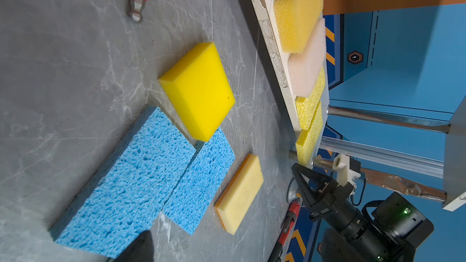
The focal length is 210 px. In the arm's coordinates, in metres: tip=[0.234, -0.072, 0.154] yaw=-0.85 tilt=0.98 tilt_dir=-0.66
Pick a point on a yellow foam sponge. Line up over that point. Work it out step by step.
Yellow foam sponge: at (194, 83)
Where the gripper would land: (84, 155)
Error right in the image ≈ 0.098 m
Error up in the image ≈ 0.045 m
Image right, in the arm's axes = (cos(yaw), sin(yaw)) = (cos(-0.85), sin(-0.85)) = (0.660, -0.751)
Image up, in the arm's axes = (-sin(yaw), cos(yaw)) = (0.751, 0.660)
Move = error right * image right + error up * image up = 0.098 * (0.660, -0.751) + 0.045 * (0.751, 0.660) = (0.098, -0.044) m
Target = tip + move = (0.234, -0.072) + (0.098, -0.044) = (0.332, -0.116) m
Distance to move = sqrt(0.098^2 + (-0.044)^2) = 0.107 m
Lined up before moving (within 0.02 m)? 0.107 >= 0.02, so no
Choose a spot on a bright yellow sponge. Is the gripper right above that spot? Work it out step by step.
Bright yellow sponge: at (306, 103)
Where the gripper would land: (84, 155)
Error right in the image ≈ 0.314 m
Error up in the image ≈ -0.009 m (as if seen from straight overhead; perspective puts the point's pixel above the landing spot)
Image right, in the arm's axes = (cos(yaw), sin(yaw)) = (cos(-0.85), sin(-0.85)) = (0.660, -0.751)
Image up, in the arm's axes = (-sin(yaw), cos(yaw)) = (0.751, 0.660)
Move = error right * image right + error up * image up = 0.314 * (0.660, -0.751) + (-0.009) * (0.751, 0.660) = (0.200, -0.242) m
Target = tip + move = (0.234, -0.072) + (0.200, -0.242) = (0.434, -0.314) m
Distance to move = sqrt(0.200^2 + (-0.242)^2) = 0.314 m
Lined up (within 0.02 m)? 0.314 >= 0.02, so no
